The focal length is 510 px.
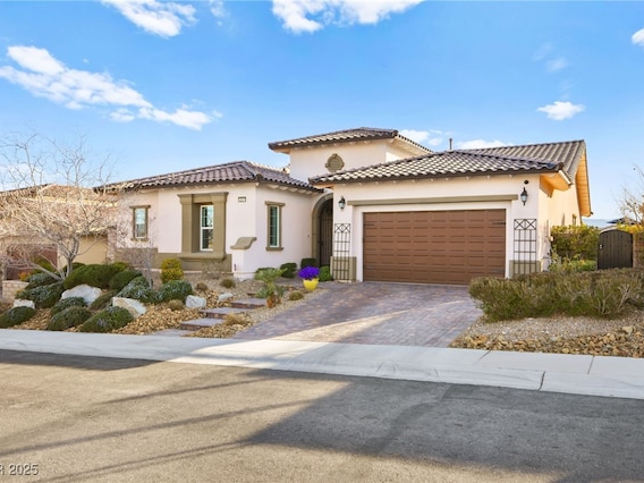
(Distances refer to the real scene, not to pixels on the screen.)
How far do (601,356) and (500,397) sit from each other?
2809mm

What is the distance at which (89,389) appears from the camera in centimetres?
765

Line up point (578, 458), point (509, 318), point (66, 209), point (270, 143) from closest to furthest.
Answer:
point (578, 458) → point (509, 318) → point (66, 209) → point (270, 143)

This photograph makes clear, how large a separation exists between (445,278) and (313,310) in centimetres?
516

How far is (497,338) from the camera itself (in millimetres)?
9509

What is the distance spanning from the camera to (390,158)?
22047mm

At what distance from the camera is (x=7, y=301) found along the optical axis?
20.9m

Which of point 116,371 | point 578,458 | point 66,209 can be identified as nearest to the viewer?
point 578,458

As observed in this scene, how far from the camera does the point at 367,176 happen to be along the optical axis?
56.8 ft

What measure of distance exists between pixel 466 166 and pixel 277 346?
9.53m

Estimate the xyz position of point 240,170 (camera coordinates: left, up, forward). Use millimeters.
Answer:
(3257, 2856, 20682)

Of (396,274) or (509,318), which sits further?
(396,274)

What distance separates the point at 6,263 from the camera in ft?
67.6

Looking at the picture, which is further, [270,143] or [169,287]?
[270,143]

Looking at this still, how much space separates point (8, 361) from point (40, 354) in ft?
2.34

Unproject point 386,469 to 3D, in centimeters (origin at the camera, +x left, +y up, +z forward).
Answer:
(-56, -198, 442)

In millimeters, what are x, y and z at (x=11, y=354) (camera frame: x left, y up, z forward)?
(6608, -2407, 11089)

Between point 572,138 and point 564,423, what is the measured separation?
2019 centimetres

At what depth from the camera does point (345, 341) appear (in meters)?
10.4

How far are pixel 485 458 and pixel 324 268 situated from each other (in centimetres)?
1422

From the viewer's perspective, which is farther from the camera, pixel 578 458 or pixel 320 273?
pixel 320 273

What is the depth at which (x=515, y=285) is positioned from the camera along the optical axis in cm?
1054

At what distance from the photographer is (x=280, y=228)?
20.4m
